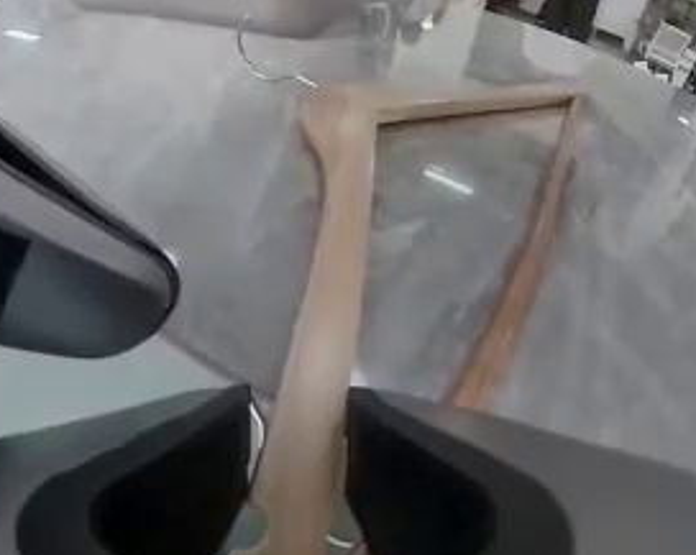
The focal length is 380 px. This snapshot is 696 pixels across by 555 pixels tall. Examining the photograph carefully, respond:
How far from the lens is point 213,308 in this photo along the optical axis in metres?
0.131

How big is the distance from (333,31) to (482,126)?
0.194m

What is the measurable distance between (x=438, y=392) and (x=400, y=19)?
428 millimetres

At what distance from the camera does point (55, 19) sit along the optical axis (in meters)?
0.290

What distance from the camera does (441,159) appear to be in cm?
20.7

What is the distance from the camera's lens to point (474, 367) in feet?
0.441

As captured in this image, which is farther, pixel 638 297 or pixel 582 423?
pixel 638 297

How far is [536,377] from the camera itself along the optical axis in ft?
0.444

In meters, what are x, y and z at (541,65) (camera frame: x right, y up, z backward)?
(0.221, 0.223, -0.368)

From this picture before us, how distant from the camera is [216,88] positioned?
0.738ft

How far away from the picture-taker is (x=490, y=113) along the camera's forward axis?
10.02 inches

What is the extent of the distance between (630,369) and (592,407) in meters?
0.030

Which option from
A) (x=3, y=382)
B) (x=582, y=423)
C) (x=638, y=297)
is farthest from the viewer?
(x=638, y=297)

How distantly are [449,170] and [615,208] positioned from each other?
0.358ft

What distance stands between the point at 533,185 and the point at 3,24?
0.557 m

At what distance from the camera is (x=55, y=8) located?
31.1 centimetres

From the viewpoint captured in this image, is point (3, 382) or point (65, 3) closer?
point (3, 382)

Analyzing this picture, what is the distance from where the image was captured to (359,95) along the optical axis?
206 mm

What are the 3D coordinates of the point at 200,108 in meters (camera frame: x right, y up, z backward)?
(-0.089, 0.101, -0.207)

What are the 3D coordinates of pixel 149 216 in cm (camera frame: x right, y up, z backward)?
(-8.5, 2.4, -15.0)

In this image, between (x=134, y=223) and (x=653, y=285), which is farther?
(x=653, y=285)

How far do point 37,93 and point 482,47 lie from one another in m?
0.428

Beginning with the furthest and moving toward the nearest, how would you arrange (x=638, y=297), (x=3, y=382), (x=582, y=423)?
(x=638, y=297) → (x=582, y=423) → (x=3, y=382)
